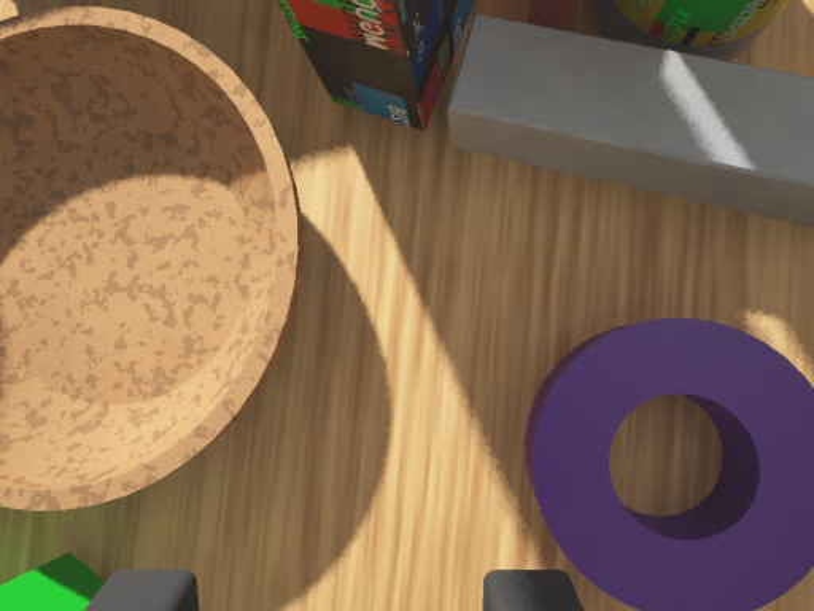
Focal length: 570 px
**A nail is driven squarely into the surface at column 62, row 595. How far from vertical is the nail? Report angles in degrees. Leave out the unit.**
90

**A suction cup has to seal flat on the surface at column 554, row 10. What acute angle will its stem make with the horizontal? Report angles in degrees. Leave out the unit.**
0

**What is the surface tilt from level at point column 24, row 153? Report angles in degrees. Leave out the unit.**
37

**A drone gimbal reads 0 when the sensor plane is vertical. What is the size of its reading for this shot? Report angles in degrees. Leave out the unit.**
82

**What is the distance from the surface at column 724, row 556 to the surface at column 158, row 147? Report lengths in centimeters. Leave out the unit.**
17.5

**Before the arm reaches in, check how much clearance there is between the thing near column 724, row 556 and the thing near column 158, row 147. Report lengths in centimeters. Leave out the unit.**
6.1

